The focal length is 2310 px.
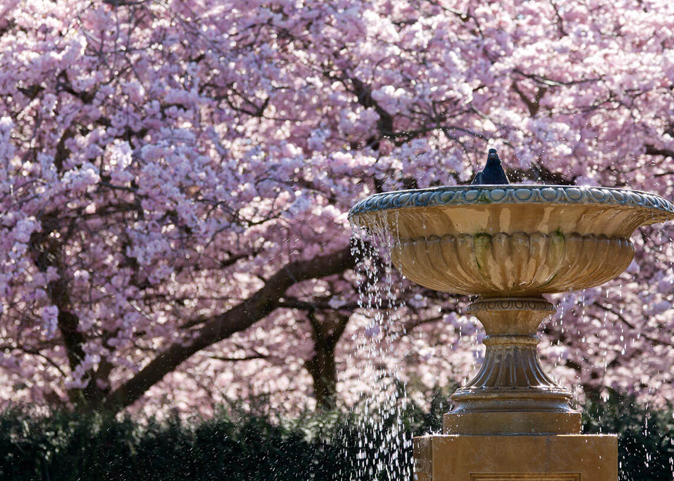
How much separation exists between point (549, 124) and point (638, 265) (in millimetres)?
1449

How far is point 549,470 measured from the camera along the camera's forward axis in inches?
359

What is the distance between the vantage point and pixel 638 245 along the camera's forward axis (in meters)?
20.6

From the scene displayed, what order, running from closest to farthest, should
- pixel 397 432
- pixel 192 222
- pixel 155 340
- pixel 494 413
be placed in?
pixel 494 413, pixel 397 432, pixel 192 222, pixel 155 340

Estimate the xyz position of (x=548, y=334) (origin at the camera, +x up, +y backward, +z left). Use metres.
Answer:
(-0.86, -21.12, -1.93)

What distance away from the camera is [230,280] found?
71.6ft

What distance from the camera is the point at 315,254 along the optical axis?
2020cm

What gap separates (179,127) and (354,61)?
2118mm

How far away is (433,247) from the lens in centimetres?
954

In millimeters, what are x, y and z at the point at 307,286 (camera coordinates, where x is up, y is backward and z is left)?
(-443, -22151, 279)

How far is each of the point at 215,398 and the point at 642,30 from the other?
20.1 feet

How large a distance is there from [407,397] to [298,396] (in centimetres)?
922

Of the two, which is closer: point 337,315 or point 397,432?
point 397,432

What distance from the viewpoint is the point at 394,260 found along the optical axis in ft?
33.4

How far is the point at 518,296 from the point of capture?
9.75 meters

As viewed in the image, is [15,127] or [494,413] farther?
[15,127]

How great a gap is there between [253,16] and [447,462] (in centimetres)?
1174

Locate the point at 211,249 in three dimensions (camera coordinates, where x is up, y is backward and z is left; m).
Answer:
(-0.08, -20.36, 1.10)

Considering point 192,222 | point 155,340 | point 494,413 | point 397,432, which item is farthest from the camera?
point 155,340

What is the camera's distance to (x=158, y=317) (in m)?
20.7

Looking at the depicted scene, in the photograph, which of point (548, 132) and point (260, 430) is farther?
point (548, 132)

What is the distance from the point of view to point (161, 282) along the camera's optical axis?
2023cm

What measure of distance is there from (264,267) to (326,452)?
7124 mm
